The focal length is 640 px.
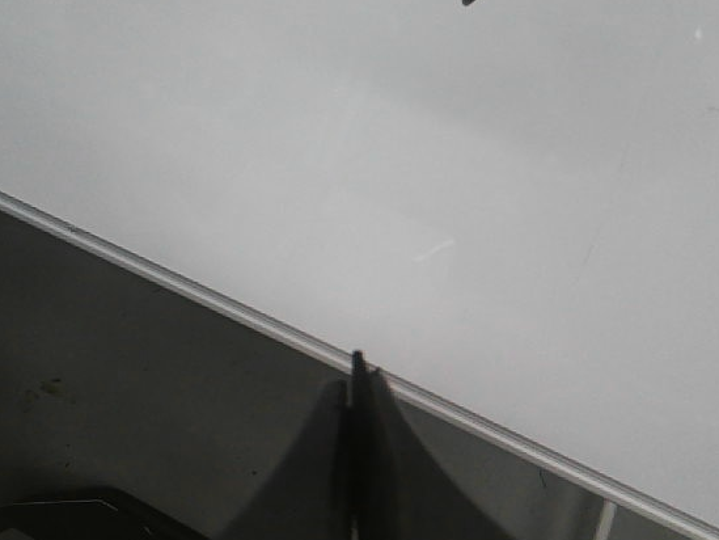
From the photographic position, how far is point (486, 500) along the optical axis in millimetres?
1097

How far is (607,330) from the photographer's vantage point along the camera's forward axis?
0.388m

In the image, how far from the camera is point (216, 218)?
451mm

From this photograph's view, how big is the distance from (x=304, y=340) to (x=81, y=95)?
23.1cm

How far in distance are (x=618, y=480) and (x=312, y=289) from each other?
0.792 feet

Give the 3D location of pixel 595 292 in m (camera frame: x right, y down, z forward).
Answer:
(0.136, 0.013, 0.379)

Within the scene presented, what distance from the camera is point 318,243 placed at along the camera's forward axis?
0.431 m

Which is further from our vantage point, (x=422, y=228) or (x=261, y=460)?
(x=261, y=460)

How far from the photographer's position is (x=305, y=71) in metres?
0.372

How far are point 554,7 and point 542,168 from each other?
83mm

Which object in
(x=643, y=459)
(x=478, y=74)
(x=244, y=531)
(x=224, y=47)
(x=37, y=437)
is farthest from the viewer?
(x=37, y=437)

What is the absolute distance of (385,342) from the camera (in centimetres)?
45.4

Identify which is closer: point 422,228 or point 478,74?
point 478,74

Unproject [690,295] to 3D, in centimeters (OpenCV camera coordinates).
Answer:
(18.1, 1.4, 36.0)

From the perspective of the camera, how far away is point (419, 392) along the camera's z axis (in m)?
0.462

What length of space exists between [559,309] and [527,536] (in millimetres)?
809

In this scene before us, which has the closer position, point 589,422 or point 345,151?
point 345,151

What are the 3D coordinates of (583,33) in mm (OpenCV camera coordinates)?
(107, -114, 311)

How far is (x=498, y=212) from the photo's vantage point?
37.5 centimetres

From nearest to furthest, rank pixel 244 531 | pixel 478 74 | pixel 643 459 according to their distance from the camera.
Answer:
pixel 244 531
pixel 478 74
pixel 643 459

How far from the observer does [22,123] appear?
0.470 metres

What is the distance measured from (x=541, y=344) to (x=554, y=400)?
45 millimetres

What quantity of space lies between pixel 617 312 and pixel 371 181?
163mm
